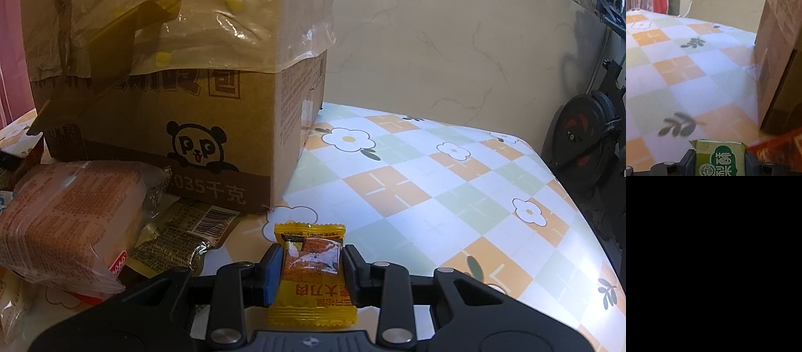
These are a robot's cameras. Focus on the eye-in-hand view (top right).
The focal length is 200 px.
Pixel (677, 174) lies at roughly 9 cm from the camera.
The camera is separated from the red snack packet at (799, 145) by 15 cm.
The scene depth at the green snack packet at (720, 175) is 11 cm.
From the lens, the checkered tablecloth at (637, 92) is about 22 cm away.
